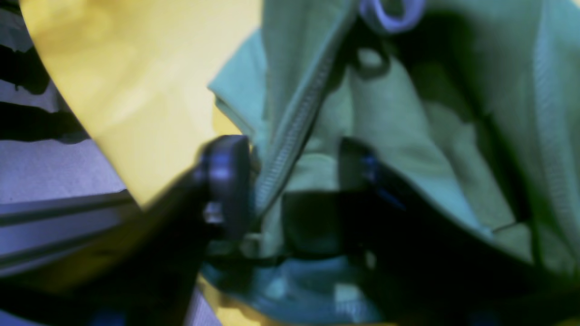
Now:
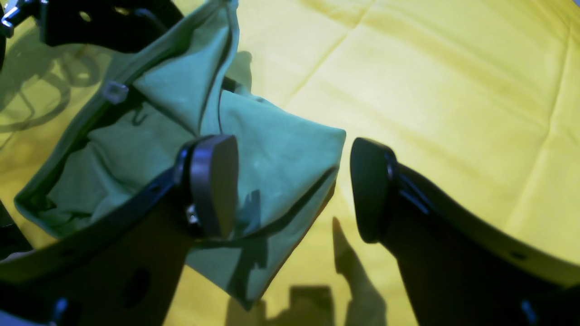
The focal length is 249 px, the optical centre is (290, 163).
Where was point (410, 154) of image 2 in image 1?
out of view
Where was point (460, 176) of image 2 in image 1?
out of view
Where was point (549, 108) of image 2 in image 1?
out of view
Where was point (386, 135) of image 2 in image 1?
out of view
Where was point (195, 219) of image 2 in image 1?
on the gripper
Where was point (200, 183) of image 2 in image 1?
on the gripper
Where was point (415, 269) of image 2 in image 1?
on the gripper
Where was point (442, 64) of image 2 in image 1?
out of view
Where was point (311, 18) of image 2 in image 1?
out of view
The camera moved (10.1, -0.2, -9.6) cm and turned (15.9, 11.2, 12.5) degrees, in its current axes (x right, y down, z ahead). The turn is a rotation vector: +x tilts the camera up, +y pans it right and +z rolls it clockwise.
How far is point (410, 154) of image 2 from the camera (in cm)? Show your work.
Match in image 1: out of view, so can't triangulate
Estimated depth ≈ 26.6 cm
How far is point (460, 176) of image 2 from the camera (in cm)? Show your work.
Match in image 1: out of view, so can't triangulate
Estimated depth ≈ 26.3 cm
